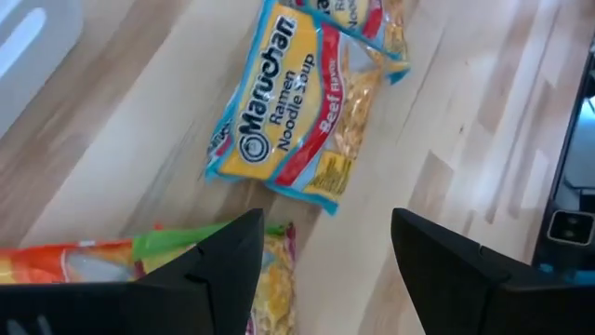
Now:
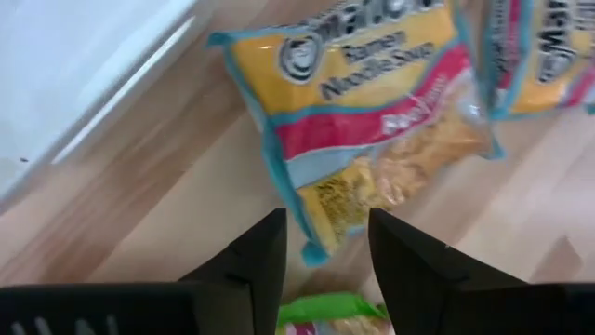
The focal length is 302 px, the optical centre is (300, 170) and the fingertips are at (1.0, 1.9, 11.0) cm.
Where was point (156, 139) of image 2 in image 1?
[56, 126]
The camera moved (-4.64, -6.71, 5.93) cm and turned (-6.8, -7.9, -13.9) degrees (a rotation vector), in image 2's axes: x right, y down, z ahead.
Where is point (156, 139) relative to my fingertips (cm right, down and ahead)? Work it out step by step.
Match in image 1: (56, 126)
Lens distortion: small
With the camera's turn undone = (56, 126) rotated by (6.8, 7.9, 13.9) degrees = (131, 45)
Shift in y = 45 − 139 = -94 px
Pixels from centre = 45 − 170 = -125 px
Depth = (focal length × move down − pixels from centre × move ahead) / shift = (302 × (-6.71) − (-125) × 5.93) / (-94) = (-2026.42 − (-741.25)) / (-94) = -1285.17 / (-94) = 13.7 cm
Right of the camera = (x − centre x) × depth / focal length = (156 − 300) × 13.7 / 302 = -6.5 cm
Down from the camera = (y − centre y) × depth / focal length = (139 − 170) × 13.7 / 302 = -1.4 cm
From the fingertips = (right, down, depth) − fingertips = (-6.5, -1.4, 13.7) − (1.0, 1.9, 11.0) = (-7.5, -3.3, 2.7) cm
If I closed now, would that point be between the fingertips? no
